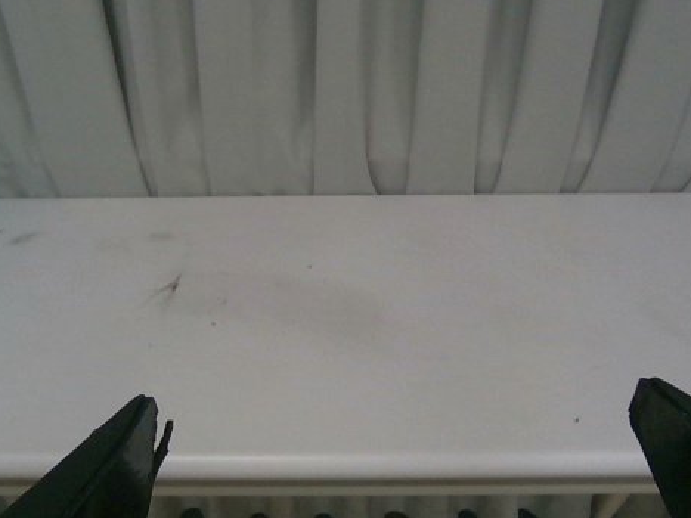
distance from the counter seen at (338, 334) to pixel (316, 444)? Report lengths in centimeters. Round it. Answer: 13 centimeters
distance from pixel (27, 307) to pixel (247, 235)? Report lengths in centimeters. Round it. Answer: 24 centimeters
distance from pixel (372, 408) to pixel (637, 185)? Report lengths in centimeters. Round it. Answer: 49 centimeters
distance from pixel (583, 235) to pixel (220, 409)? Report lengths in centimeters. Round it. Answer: 49 centimeters
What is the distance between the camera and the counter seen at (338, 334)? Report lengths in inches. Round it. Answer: 21 inches
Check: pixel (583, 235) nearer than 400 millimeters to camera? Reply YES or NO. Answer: NO
